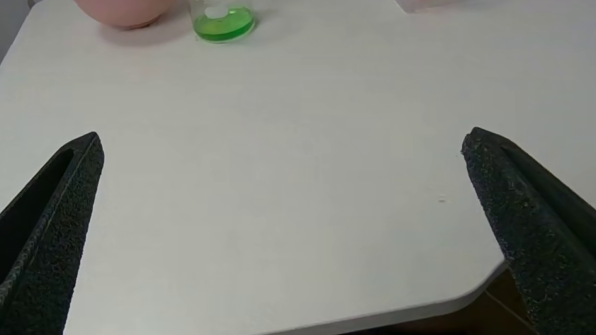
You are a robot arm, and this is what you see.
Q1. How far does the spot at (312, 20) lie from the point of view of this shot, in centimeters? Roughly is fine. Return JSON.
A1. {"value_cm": 52}

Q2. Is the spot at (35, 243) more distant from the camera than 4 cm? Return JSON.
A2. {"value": true}

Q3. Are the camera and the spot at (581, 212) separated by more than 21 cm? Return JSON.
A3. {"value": false}

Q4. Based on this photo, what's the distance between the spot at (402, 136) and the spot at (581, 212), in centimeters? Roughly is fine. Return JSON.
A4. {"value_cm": 29}

